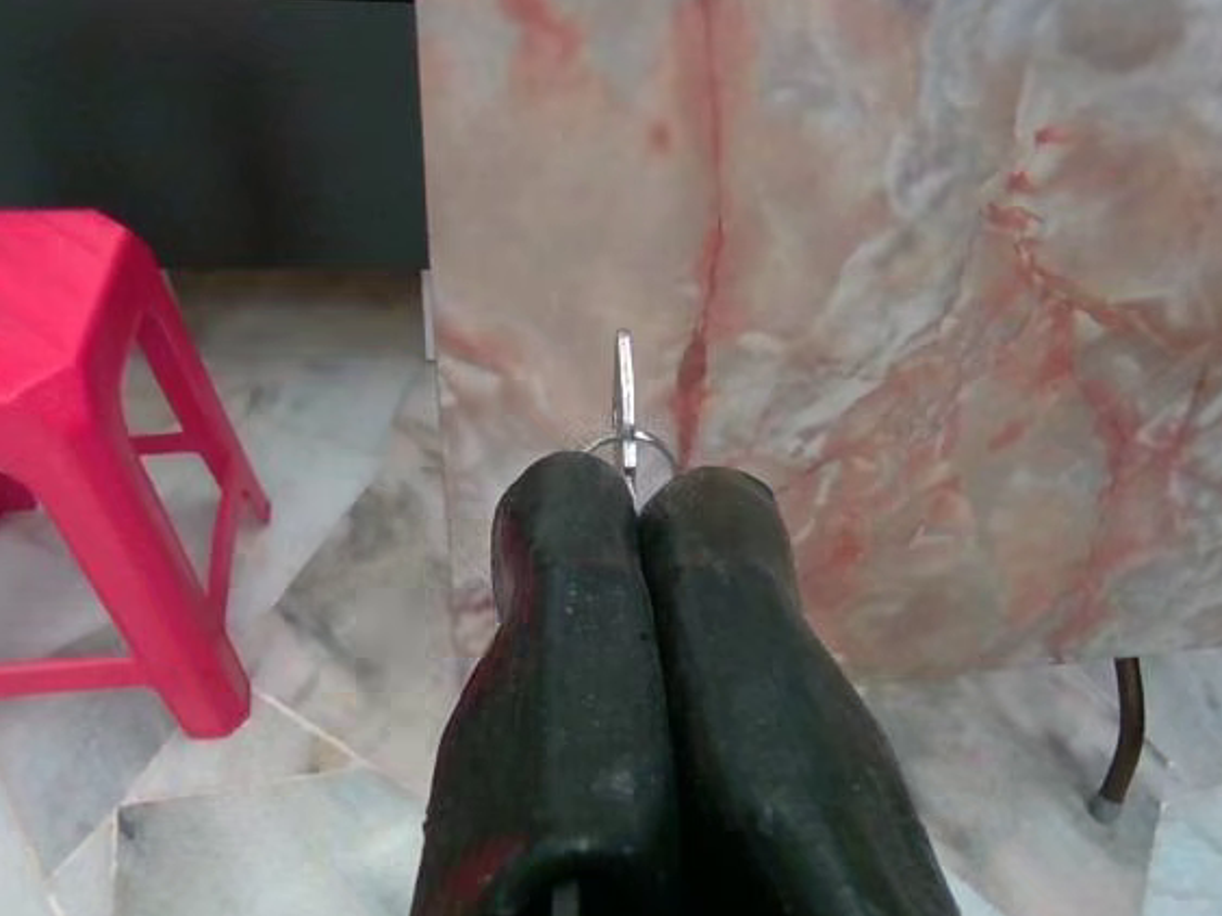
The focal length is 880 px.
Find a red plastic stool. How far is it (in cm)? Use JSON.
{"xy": [7, 315], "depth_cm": 65.1}
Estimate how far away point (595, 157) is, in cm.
37.6
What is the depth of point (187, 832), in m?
0.82
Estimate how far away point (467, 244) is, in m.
0.40
